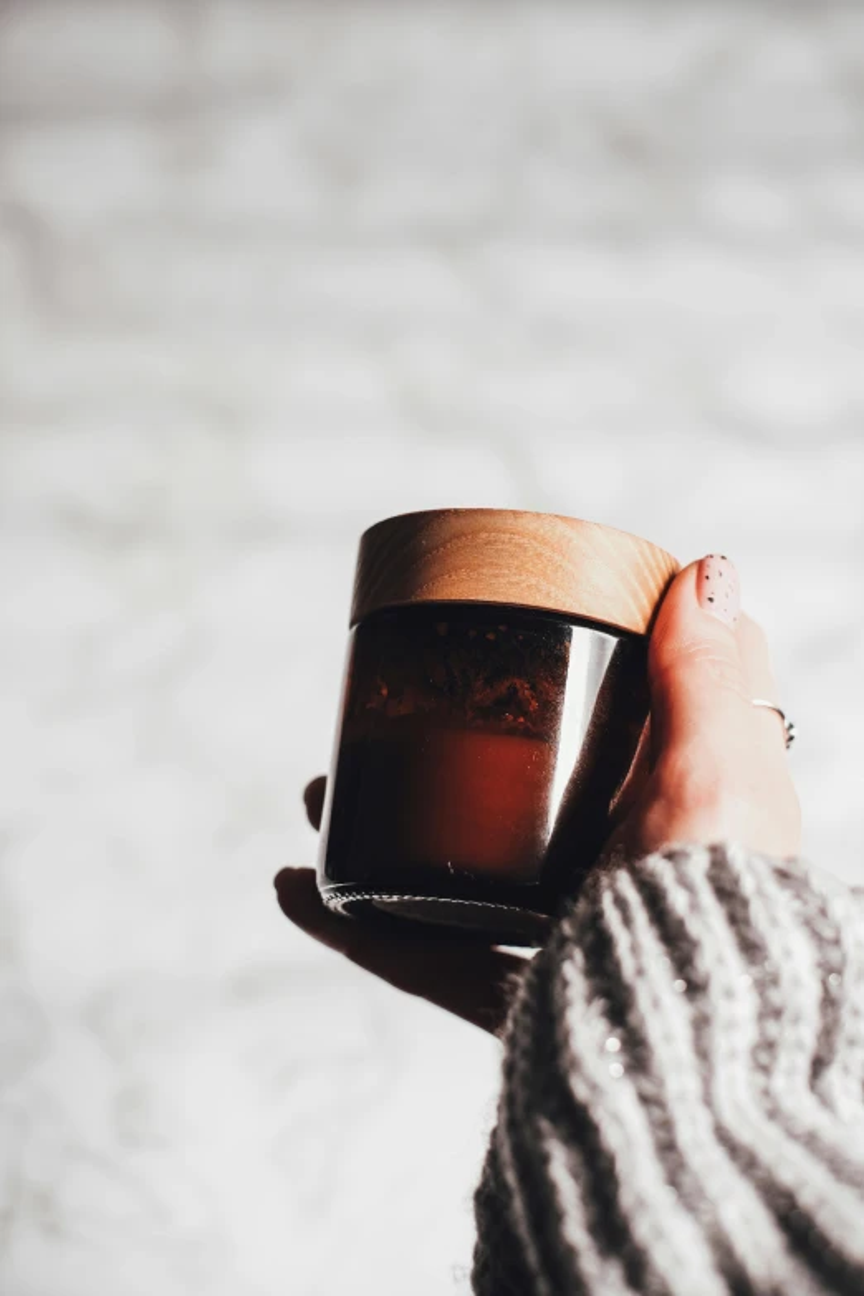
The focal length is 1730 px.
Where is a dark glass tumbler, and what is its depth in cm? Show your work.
Position in the image: (477, 763)
Endpoints: (378, 919), (570, 618)
Span in pixels = √((570 − 378)² + (919 − 618)²) = 357 px
Physical span ≈ 8.6 cm
Distance = focal length × physical span / span in pixels = 1730 × 8.6 / 357 = 41.7 cm
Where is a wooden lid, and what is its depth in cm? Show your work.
Position in the image: (510, 565)
Endpoints: (358, 555), (676, 571)
Span in pixels = √((676 − 358)² + (571 − 555)²) = 318 px
Physical span ≈ 7.8 cm
Distance = focal length × physical span / span in pixels = 1730 × 7.8 / 318 = 42.4 cm
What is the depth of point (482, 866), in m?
0.41
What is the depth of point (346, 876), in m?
0.42
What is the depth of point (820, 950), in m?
0.36
